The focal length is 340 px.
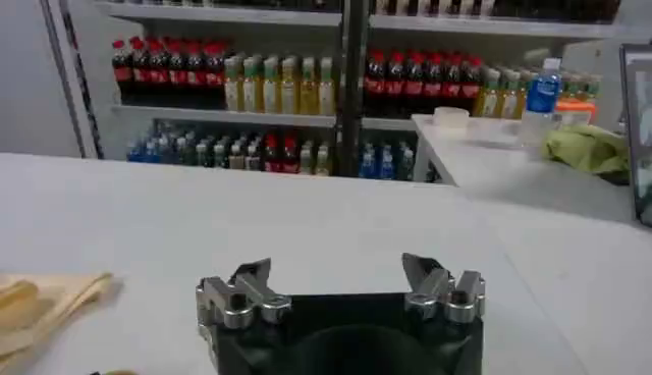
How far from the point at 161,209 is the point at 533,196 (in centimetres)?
58.9

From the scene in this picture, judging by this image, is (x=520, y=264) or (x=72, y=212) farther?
(x=72, y=212)

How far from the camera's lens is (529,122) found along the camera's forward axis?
0.783 metres

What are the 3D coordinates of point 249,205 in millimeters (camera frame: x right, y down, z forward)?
(-117, 16, 487)

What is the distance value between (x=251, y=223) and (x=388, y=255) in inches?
7.14

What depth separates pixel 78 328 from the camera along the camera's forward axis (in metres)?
0.276

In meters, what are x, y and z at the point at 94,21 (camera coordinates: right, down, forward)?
(-1.235, -0.899, 1.747)

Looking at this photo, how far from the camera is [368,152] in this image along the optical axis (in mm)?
1395

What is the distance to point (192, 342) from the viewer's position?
270mm

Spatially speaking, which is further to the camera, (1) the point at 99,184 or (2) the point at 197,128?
(2) the point at 197,128

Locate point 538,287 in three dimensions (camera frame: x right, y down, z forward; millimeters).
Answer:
(220, 99, 354)

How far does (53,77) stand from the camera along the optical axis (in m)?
1.883

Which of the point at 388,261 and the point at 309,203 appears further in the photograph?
the point at 309,203

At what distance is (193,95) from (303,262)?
1.167m

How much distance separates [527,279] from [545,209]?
0.212m

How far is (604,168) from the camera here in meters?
0.671

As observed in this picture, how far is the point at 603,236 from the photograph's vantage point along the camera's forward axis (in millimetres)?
457

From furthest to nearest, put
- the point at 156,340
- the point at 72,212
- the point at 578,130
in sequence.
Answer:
the point at 578,130, the point at 72,212, the point at 156,340

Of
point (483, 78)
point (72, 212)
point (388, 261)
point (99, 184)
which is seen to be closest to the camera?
point (388, 261)

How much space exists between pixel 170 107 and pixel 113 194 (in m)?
0.901

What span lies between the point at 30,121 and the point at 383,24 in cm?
215.8

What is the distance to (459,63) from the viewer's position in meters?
1.229

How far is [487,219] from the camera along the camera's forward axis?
19.14 inches
